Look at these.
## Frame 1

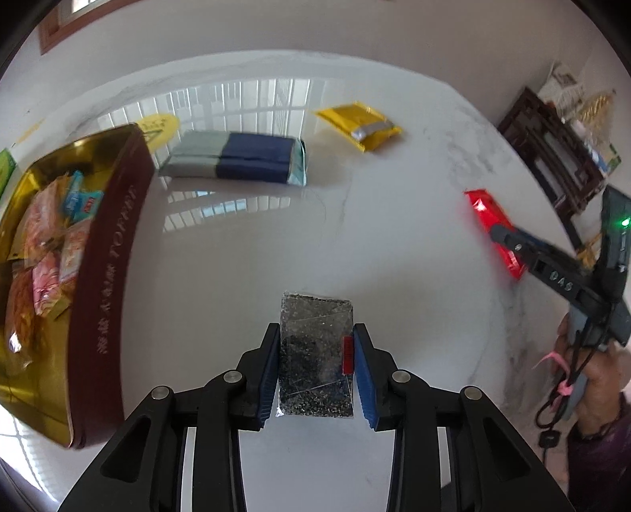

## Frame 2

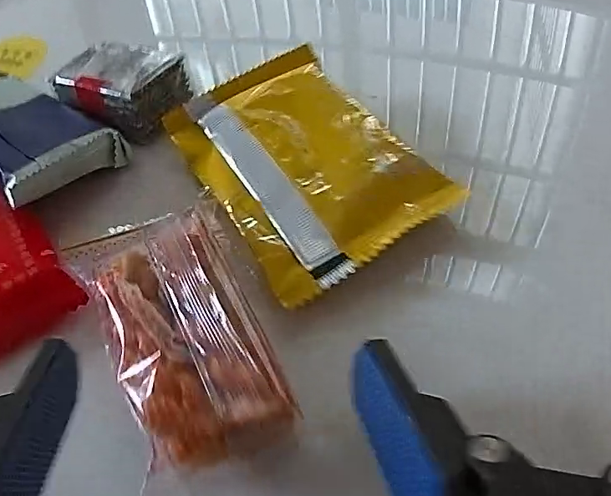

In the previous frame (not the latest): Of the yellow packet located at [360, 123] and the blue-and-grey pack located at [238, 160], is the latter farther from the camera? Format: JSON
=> {"value": false}
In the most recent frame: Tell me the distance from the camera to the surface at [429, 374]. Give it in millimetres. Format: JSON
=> {"value_mm": 139}
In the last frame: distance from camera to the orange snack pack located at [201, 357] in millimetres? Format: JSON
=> {"value_mm": 124}
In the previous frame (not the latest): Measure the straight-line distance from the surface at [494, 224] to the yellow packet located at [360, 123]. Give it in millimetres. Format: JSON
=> {"value_mm": 167}
